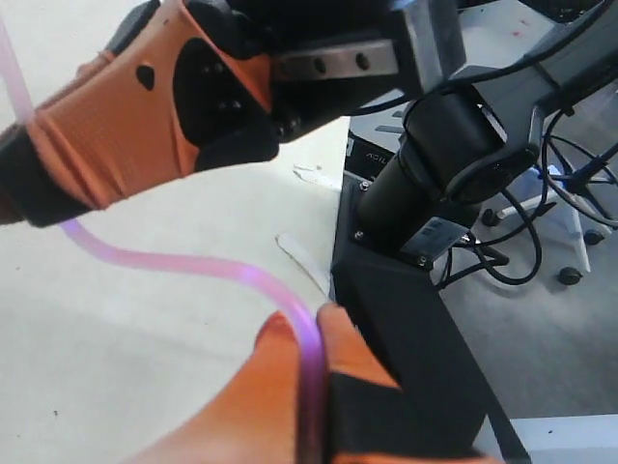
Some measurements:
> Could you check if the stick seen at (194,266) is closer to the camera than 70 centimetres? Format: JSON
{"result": true}
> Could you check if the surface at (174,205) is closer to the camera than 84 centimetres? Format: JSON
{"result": true}
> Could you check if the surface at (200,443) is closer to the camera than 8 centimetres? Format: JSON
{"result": true}
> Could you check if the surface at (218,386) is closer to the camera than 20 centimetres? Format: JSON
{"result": false}
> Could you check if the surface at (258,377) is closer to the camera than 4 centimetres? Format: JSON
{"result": false}
